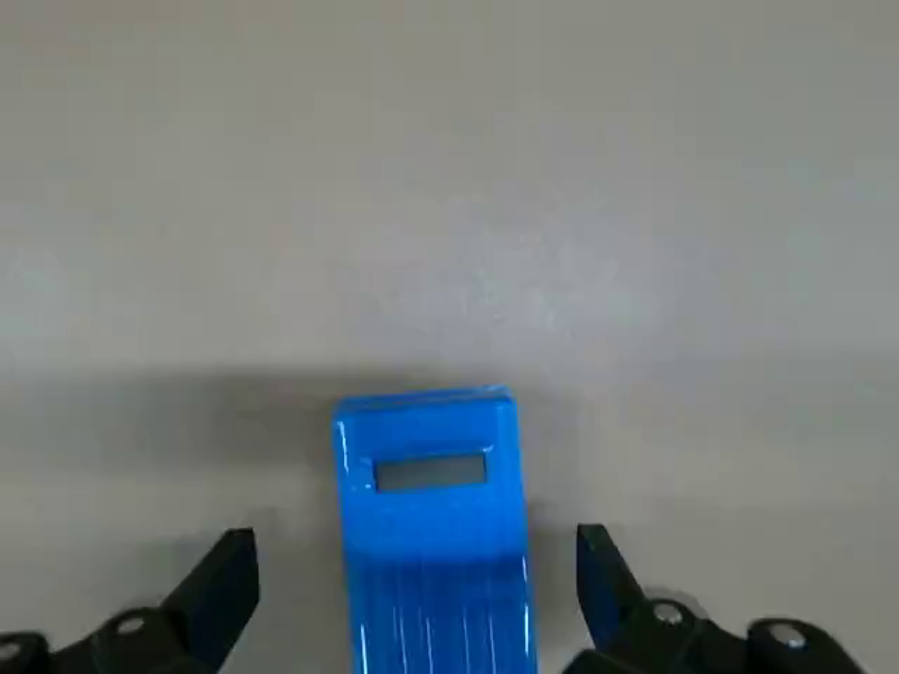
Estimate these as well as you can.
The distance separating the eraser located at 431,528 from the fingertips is 0.009 m.
